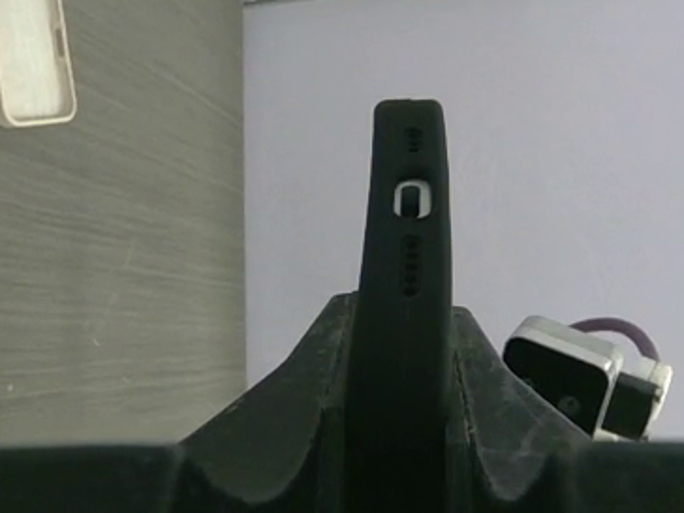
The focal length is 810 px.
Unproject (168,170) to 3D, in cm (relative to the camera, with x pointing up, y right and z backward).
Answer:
(7.7, -15.1, -72.4)

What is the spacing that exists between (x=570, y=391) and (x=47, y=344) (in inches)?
14.63

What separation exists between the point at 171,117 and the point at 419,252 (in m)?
0.659

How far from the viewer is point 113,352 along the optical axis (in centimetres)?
62.3

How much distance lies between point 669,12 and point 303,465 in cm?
87.6

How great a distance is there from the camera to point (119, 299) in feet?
2.083

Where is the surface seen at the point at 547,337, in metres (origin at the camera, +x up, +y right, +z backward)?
(-0.030, 0.078, -0.303)

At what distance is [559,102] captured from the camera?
2.770ft

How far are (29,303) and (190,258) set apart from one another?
0.778 feet

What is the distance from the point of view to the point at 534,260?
0.835m

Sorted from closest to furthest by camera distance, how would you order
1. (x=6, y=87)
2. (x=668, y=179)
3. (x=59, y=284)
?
(x=6, y=87)
(x=59, y=284)
(x=668, y=179)

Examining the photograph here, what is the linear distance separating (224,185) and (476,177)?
26.4cm

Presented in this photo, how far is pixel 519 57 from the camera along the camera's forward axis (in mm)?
859

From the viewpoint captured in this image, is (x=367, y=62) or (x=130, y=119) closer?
(x=130, y=119)

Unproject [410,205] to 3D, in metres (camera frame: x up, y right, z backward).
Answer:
(0.008, 0.010, -0.121)

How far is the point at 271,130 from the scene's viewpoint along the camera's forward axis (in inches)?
36.21

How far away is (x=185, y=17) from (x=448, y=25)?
0.289 metres

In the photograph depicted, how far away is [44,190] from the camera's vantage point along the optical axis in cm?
55.3

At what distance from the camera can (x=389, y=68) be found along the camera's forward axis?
89.4 cm

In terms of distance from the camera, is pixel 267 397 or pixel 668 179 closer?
pixel 267 397

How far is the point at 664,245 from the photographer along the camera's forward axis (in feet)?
2.636

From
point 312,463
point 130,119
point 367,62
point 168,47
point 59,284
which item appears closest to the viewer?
point 312,463

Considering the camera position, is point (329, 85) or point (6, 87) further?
point (329, 85)
